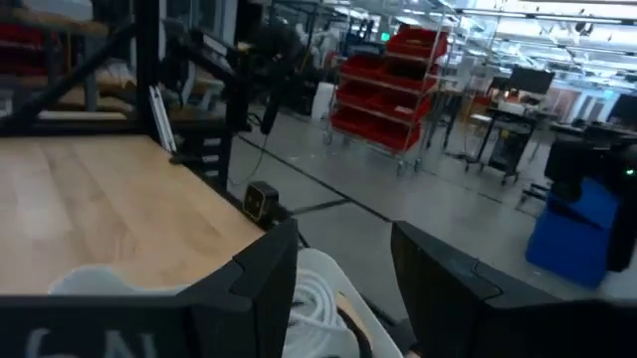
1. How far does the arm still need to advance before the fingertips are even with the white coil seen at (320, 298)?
~0.073 metres
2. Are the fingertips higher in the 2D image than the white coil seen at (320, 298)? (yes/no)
yes
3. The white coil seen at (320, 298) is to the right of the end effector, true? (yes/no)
no
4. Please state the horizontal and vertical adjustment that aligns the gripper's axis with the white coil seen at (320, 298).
0.011 metres to the left and 0.086 metres down
